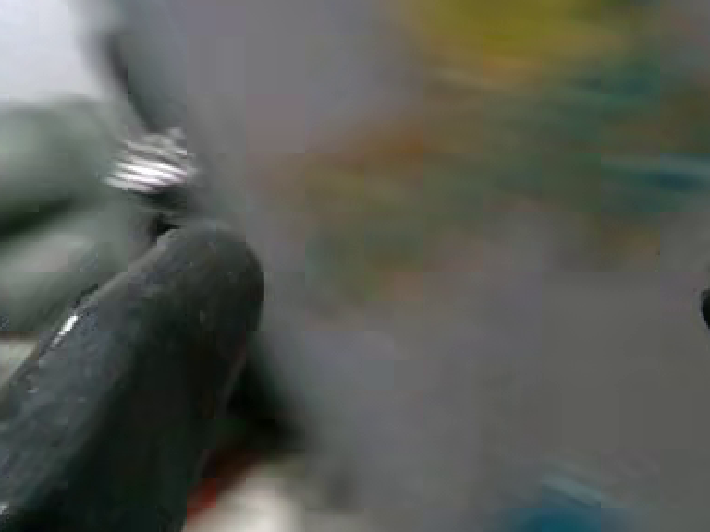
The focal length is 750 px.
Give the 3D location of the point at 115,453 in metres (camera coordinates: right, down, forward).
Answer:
(-0.021, 0.016, 0.066)

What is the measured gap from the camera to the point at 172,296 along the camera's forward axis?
8.0 centimetres

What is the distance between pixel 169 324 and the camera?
0.252 ft

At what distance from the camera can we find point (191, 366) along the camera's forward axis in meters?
0.082

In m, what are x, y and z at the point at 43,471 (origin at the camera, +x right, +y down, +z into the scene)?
(-0.024, 0.016, 0.060)

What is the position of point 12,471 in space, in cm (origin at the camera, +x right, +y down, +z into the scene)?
(-2.6, 1.6, 5.9)

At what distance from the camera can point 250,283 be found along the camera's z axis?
0.331 feet

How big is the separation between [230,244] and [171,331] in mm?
24

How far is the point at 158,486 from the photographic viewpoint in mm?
76

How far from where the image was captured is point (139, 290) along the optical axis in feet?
0.253

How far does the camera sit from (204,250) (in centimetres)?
9.2

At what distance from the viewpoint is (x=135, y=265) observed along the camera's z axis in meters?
0.084

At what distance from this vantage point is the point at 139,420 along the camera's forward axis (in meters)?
0.070
